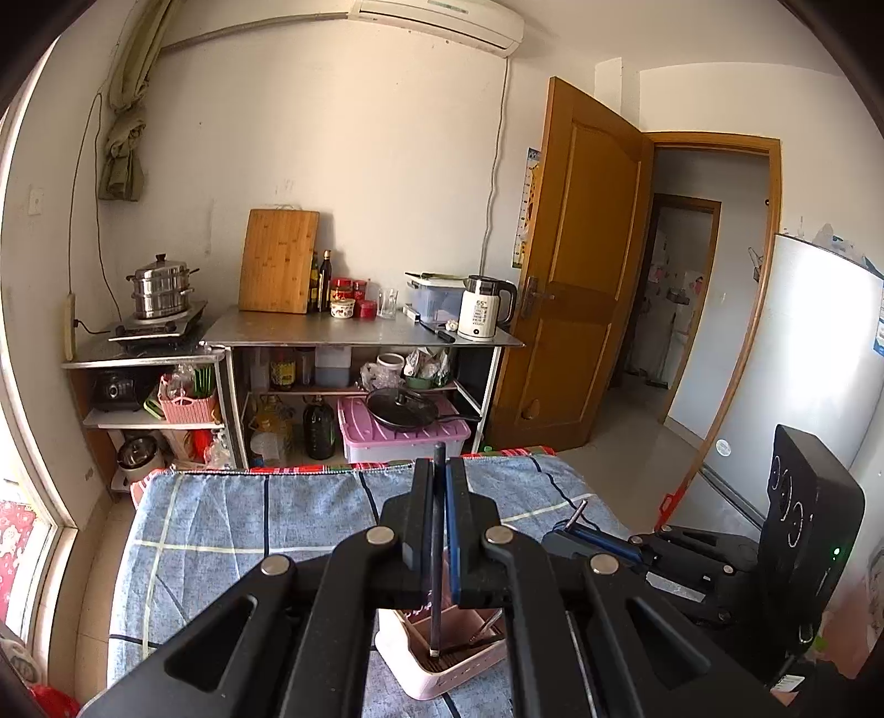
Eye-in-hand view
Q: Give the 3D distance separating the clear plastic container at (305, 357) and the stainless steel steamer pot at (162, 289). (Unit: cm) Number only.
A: 68.9
